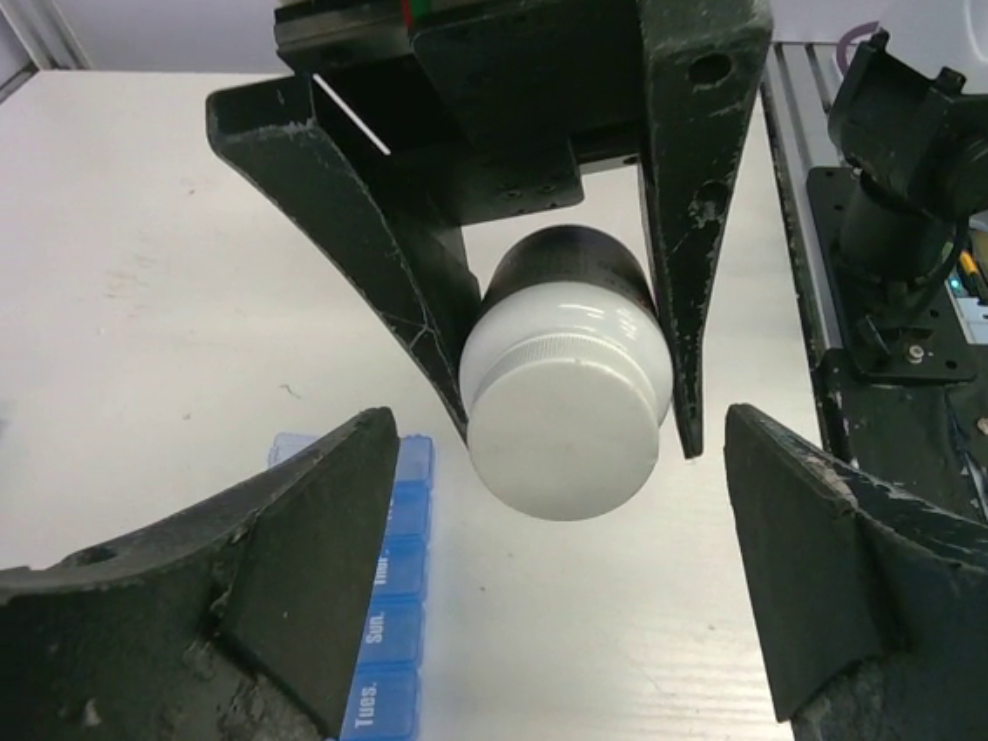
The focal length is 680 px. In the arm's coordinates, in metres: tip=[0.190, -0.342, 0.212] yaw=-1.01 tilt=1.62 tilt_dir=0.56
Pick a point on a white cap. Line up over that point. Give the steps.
White cap: pixel (567, 377)
Spot straight below the gripper: (557, 419)
Gap right in the image ≈ 0.003 m
Gap up in the image ≈ -0.006 m (measured parallel to the ground, though from here the point appears above the landing spot)
Image right, in the arm's axes = (cos(yaw), sin(yaw)) = (cos(-1.01), sin(-1.01)) = (0.532, -0.847)
Image up, in the arm's axes = (-sin(yaw), cos(yaw)) = (0.847, 0.532)
Move = gap right × image right + gap up × image up = 0.003 × (0.532, -0.847) + (-0.006) × (0.847, 0.532) = (-0.003, -0.006) m
Target = tip + move = (0.190, -0.342) + (-0.003, -0.006) = (0.187, -0.348) m
Distance to move = √((-0.003)² + (-0.006)²) = 0.007 m
Lined up before the move (within 0.02 m)? 0.007 < 0.02, so yes
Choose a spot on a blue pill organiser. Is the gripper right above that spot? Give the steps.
Blue pill organiser: pixel (380, 715)
Spot straight below the gripper: (557, 419)
Gap right in the image ≈ -0.085 m
Gap up in the image ≈ -0.019 m
Image right, in the arm's axes = (cos(yaw), sin(yaw)) = (cos(-1.01), sin(-1.01)) = (0.532, -0.847)
Image up, in the arm's axes = (-sin(yaw), cos(yaw)) = (0.847, 0.532)
Move = gap right × image right + gap up × image up = -0.085 × (0.532, -0.847) + (-0.019) × (0.847, 0.532) = (-0.061, 0.062) m
Target = tip + move = (0.190, -0.342) + (-0.061, 0.062) = (0.129, -0.280) m
Distance to move = √((-0.061)² + 0.062²) = 0.087 m
Lined up (within 0.02 m)? 0.087 ≥ 0.02, so no
